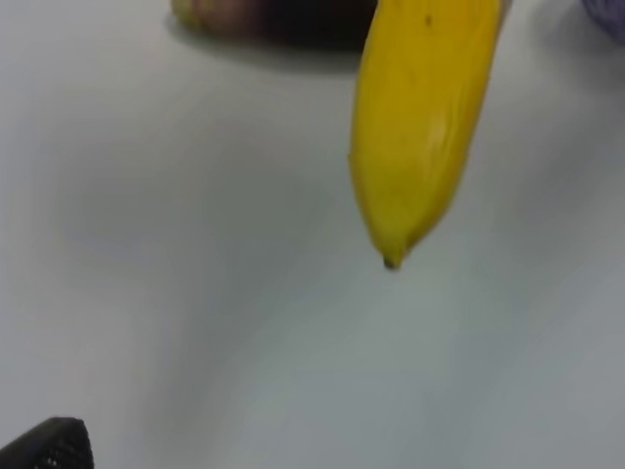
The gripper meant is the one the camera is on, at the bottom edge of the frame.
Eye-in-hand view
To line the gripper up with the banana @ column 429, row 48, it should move 0.009 metres right and 0.058 metres up.
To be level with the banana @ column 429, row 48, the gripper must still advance 0.068 metres.
